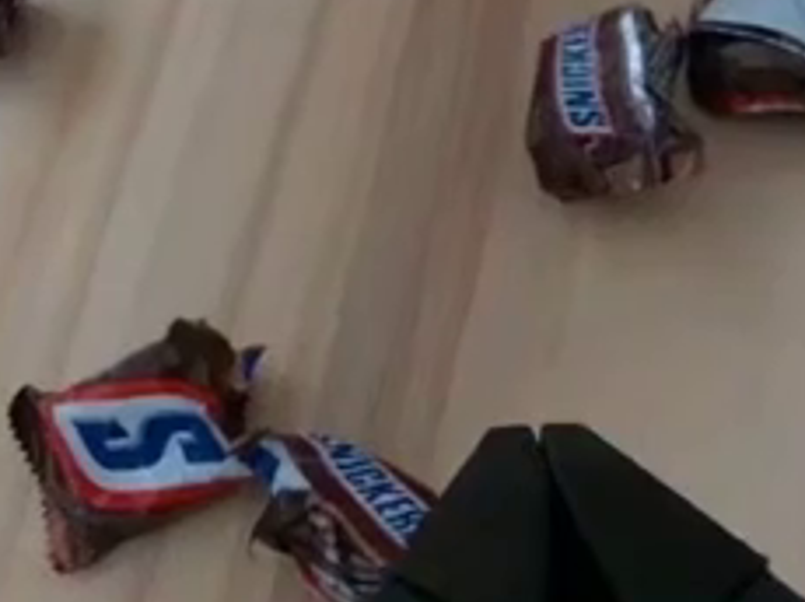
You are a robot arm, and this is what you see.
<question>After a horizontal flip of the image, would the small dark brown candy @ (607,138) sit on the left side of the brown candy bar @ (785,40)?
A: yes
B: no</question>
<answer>B</answer>
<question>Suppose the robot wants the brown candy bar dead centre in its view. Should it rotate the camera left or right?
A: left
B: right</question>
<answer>B</answer>
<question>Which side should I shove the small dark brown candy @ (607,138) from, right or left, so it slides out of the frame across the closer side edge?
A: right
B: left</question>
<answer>B</answer>
